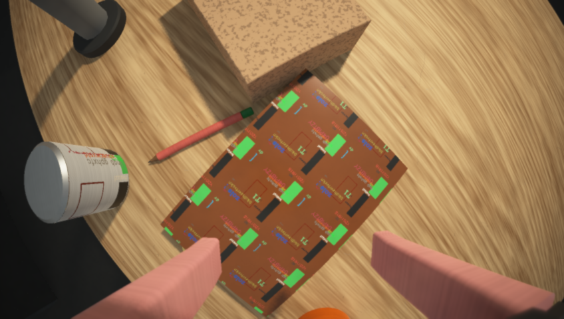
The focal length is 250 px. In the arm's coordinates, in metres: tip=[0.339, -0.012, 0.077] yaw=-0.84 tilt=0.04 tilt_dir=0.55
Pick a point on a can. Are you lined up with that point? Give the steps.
Can: at (74, 181)
Spot straight below the gripper: (286, 213)
Gap right in the image ≈ -0.182 m
Gap up in the image ≈ 0.035 m
Image right, in the arm's axes = (cos(yaw), sin(yaw)) = (cos(-0.84), sin(-0.84)) = (0.667, -0.745)
Image up, in the arm's axes = (-sin(yaw), cos(yaw)) = (0.745, 0.667)
Move = gap right × image right + gap up × image up = -0.182 × (0.667, -0.745) + 0.035 × (0.745, 0.667) = (-0.095, 0.159) m
Target = tip + move = (0.339, -0.012) + (-0.095, 0.159) = (0.244, 0.147) m
Length of the move = √((-0.095)² + 0.159²) = 0.185 m
Lined up (within 0.02 m)? 0.185 ≥ 0.02, so no
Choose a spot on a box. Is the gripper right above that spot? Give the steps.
Box: at (279, 36)
Spot straight below the gripper: (286, 213)
Gap right in the image ≈ -0.005 m
Gap up in the image ≈ 0.159 m
Image right, in the arm's axes = (cos(yaw), sin(yaw)) = (cos(-0.84), sin(-0.84)) = (0.667, -0.745)
Image up, in the arm's axes = (-sin(yaw), cos(yaw)) = (0.745, 0.667)
Move = gap right × image right + gap up × image up = -0.005 × (0.667, -0.745) + 0.159 × (0.745, 0.667) = (0.115, 0.110) m
Target = tip + move = (0.339, -0.012) + (0.115, 0.110) = (0.454, 0.098) m
Length of the move = √(0.115² + 0.110²) = 0.159 m
Lined up (within 0.02 m)? 0.159 ≥ 0.02, so no
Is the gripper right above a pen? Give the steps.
Pen: at (203, 133)
Spot straight below the gripper: (286, 213)
Gap right in the image ≈ -0.087 m
Gap up in the image ≈ 0.082 m
Image right, in the arm's axes = (cos(yaw), sin(yaw)) = (cos(-0.84), sin(-0.84)) = (0.667, -0.745)
Image up, in the arm's axes = (-sin(yaw), cos(yaw)) = (0.745, 0.667)
Move = gap right × image right + gap up × image up = -0.087 × (0.667, -0.745) + 0.082 × (0.745, 0.667) = (0.003, 0.120) m
Target = tip + move = (0.339, -0.012) + (0.003, 0.120) = (0.342, 0.108) m
Length of the move = √(0.003² + 0.120²) = 0.120 m
Lined up (within 0.02 m)? 0.120 ≥ 0.02, so no
